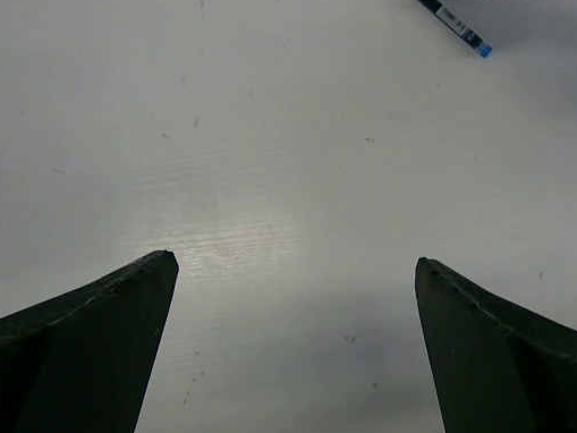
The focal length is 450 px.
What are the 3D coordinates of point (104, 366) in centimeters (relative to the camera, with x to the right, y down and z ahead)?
(-4.2, 3.4, 10.3)

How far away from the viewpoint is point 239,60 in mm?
371

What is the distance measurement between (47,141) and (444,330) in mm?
350

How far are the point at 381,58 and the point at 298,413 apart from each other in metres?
0.292

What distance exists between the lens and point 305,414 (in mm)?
331

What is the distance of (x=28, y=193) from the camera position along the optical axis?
0.355 meters

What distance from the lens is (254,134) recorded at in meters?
0.362

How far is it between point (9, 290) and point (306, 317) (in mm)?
225

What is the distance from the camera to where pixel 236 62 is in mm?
371

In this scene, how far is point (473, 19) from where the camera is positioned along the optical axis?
378 mm

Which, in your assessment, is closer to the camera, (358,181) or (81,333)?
(81,333)

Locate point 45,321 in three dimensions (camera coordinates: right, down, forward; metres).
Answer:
(-0.047, 0.020, 0.088)

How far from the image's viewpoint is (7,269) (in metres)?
0.346

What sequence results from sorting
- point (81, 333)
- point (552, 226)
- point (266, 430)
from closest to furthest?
point (81, 333) < point (266, 430) < point (552, 226)

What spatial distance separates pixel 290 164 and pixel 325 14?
136 millimetres

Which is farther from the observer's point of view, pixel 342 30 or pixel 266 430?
pixel 342 30

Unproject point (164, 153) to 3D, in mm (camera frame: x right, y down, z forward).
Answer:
(-98, -50, 359)

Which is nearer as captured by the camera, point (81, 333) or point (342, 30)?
point (81, 333)

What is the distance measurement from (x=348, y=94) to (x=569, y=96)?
192 mm

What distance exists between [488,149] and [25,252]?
37.6 centimetres

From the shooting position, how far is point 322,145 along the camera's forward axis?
0.361 metres

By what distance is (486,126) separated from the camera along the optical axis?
0.364 meters

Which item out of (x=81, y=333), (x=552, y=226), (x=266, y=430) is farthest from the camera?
(x=552, y=226)
